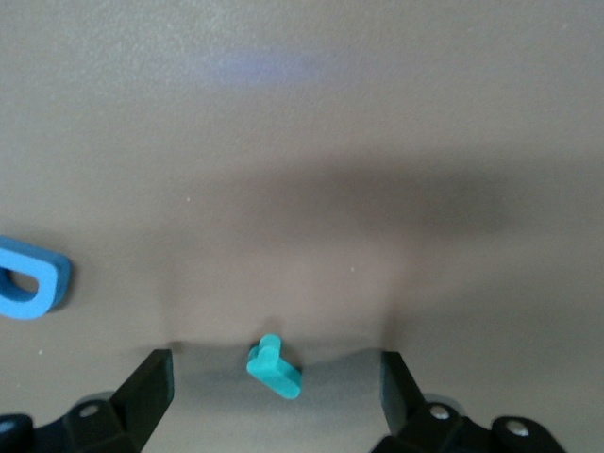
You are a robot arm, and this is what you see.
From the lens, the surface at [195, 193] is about 0.132 m away.
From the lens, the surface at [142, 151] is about 0.128 m away.
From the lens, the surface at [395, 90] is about 0.120 m away.
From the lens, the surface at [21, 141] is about 0.128 m away.
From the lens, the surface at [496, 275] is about 0.139 m away.
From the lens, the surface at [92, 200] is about 0.134 m away.
